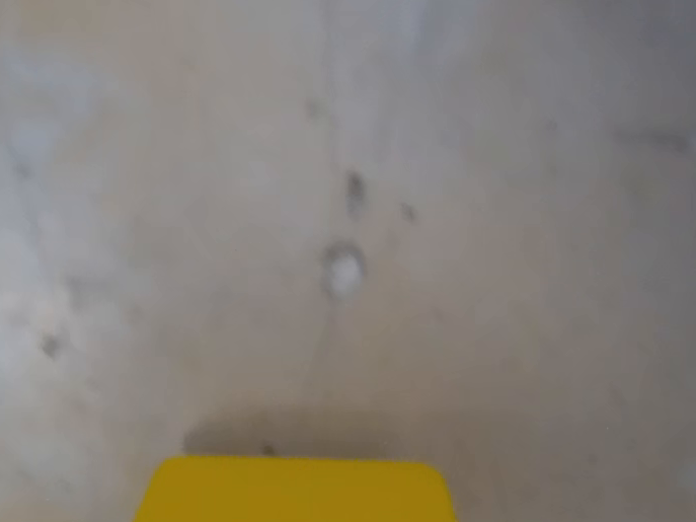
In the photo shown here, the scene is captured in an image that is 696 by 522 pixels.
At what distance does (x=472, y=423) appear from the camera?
0.230ft

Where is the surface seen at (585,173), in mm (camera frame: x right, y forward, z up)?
(21, 64, 7)

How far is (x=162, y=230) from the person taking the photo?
0.207 ft

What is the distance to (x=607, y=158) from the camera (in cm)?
6.4

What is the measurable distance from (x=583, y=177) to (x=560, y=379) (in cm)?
1.8

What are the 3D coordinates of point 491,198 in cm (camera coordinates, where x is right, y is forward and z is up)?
(1.3, 6.4, 0.5)

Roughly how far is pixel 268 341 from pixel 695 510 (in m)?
0.050

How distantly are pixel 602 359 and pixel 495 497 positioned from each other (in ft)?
0.058

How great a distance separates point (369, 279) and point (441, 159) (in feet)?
0.039

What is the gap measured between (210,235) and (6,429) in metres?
0.029

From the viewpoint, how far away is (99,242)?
0.063 metres

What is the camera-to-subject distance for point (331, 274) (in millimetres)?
65

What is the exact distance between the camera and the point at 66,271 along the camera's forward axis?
0.063 meters

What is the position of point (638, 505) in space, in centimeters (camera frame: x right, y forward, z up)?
(3.2, 7.4, -2.5)

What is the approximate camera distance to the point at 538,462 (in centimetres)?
7.2

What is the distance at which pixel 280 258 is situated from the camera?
0.211 ft

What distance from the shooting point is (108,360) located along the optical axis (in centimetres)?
6.6
